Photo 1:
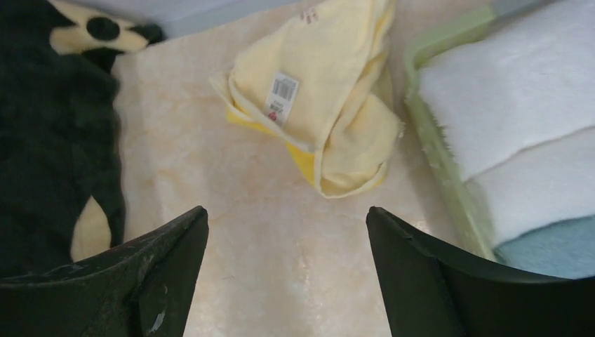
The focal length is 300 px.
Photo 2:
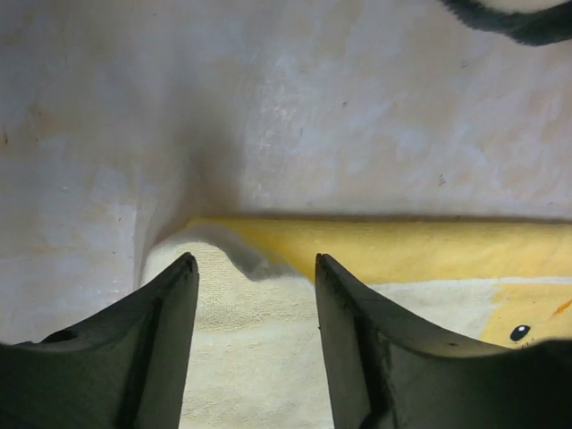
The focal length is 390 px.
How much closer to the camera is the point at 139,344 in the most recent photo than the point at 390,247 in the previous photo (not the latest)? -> 40 mm.
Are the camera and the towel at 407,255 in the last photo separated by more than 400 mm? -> No.
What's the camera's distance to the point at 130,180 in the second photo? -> Approximately 157 mm.
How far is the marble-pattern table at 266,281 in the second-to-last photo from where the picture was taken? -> Approximately 300 mm.
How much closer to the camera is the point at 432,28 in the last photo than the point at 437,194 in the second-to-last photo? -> 102 mm.
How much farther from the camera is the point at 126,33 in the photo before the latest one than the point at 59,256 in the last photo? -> 169 mm.
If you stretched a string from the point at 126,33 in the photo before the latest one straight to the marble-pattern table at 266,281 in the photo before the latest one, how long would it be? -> Approximately 306 mm.
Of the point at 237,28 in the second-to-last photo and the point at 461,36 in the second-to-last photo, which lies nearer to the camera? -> The point at 461,36 in the second-to-last photo.
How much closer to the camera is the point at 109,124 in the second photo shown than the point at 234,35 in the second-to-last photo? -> 188 mm.
